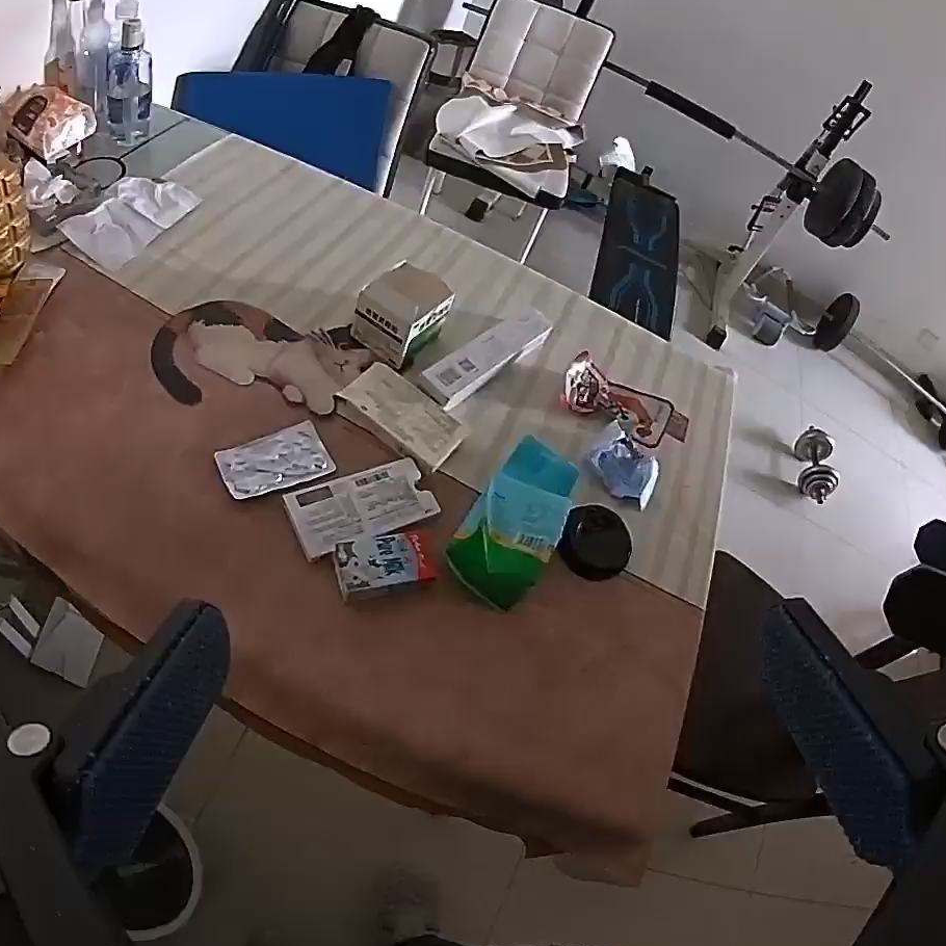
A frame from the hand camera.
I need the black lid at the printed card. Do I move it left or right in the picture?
Left.

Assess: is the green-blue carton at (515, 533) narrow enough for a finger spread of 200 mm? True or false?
True.

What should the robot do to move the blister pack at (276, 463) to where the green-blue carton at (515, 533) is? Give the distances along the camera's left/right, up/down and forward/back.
242 mm right / 68 mm down / 1 mm back.

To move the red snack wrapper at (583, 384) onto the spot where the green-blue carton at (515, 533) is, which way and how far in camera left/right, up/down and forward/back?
94 mm left / 155 mm down / 189 mm back.

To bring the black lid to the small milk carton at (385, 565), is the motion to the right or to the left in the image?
Left.

